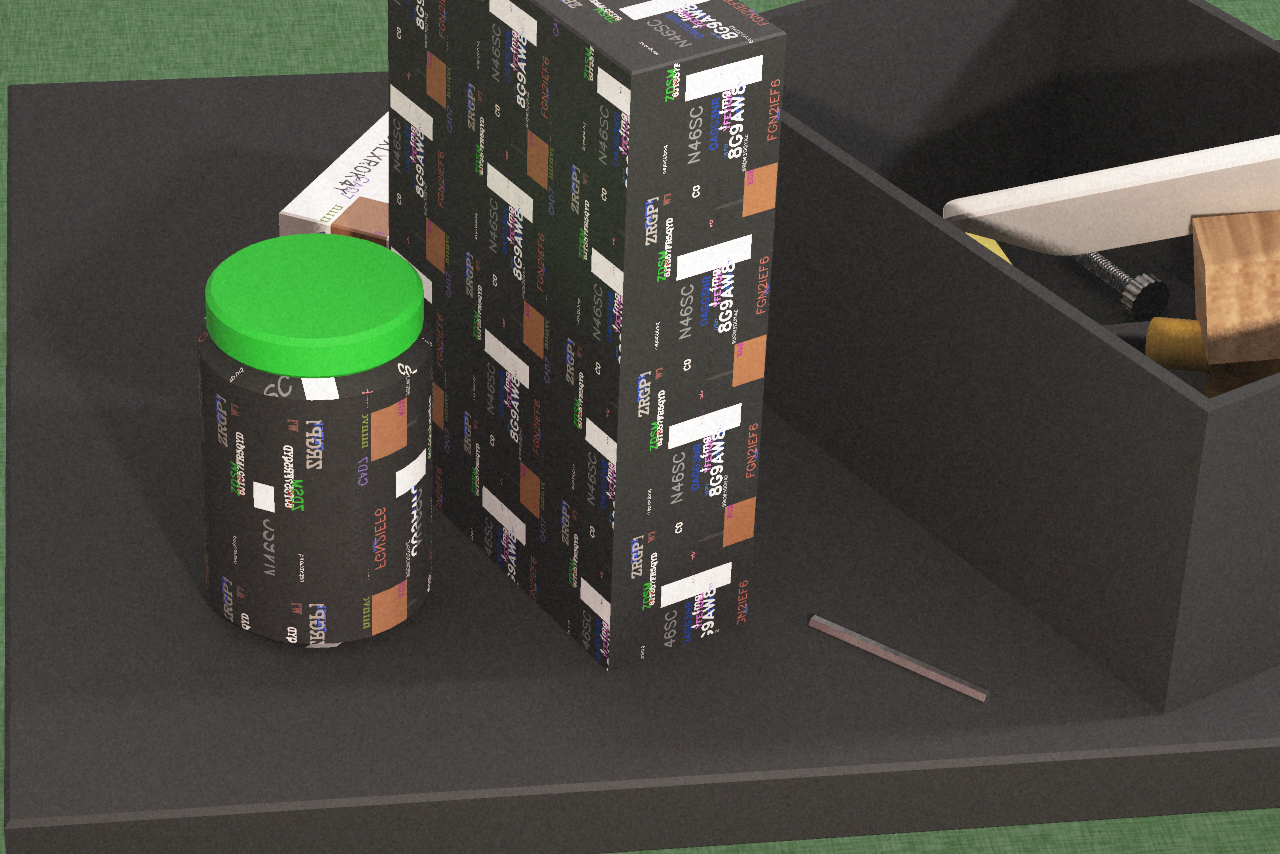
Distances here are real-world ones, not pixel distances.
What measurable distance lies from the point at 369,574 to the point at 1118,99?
1.345 ft

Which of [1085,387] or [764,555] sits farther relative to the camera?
[764,555]

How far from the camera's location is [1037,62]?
1.428 metres

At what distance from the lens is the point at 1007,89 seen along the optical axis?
142.6 cm

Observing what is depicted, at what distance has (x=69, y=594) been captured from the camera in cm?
120.8

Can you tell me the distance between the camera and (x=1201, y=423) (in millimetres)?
1112

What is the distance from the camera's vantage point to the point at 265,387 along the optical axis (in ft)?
3.704

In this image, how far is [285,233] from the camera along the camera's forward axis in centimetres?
130.9

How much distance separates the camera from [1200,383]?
52.92 inches

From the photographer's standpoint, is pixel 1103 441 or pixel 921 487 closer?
pixel 1103 441

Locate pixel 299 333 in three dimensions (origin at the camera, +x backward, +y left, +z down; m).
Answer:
(-1.122, 0.108, -0.030)

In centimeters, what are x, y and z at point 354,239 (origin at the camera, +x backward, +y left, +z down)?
(-117.4, 9.5, -6.2)

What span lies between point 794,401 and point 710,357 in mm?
175

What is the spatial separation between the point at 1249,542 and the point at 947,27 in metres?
0.315

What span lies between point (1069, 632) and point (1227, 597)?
6.5 centimetres

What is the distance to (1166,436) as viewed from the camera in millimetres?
1129

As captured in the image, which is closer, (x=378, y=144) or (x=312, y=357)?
(x=312, y=357)
